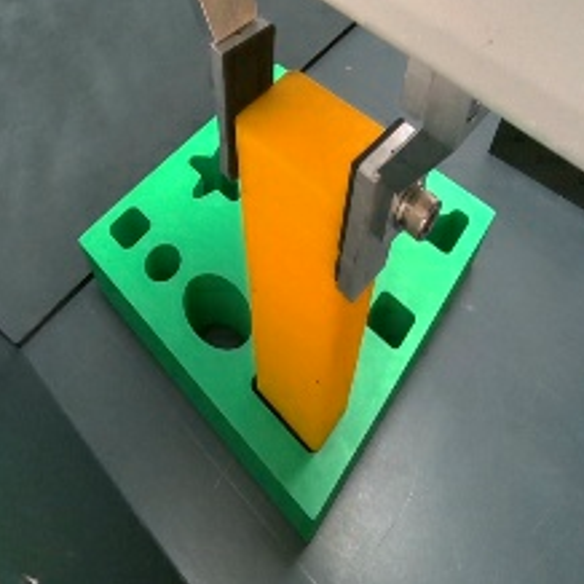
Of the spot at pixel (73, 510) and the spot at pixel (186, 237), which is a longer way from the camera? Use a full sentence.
Given the spot at pixel (73, 510) and the spot at pixel (186, 237), the farther one from the lens is the spot at pixel (186, 237).
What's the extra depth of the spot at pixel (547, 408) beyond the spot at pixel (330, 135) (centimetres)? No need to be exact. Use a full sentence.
From the viewpoint, the spot at pixel (547, 408) is farther than the spot at pixel (330, 135) by approximately 18 centimeters.
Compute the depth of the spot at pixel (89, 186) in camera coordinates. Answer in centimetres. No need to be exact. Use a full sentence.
The distance from the camera to the spot at pixel (89, 186) is 35 centimeters.
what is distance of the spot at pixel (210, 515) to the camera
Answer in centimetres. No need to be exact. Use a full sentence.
The distance between the lens and the spot at pixel (210, 515) is 27 centimeters.
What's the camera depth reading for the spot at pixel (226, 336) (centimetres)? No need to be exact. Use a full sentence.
The spot at pixel (226, 336) sits 33 centimeters from the camera.
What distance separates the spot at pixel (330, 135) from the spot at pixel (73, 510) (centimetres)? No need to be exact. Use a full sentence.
The spot at pixel (73, 510) lies at a distance from the spot at pixel (330, 135) of about 20 centimeters.
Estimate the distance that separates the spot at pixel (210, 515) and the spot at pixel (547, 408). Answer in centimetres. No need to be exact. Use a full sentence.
Measured point to point, the spot at pixel (210, 515) and the spot at pixel (547, 408) are 25 centimeters apart.
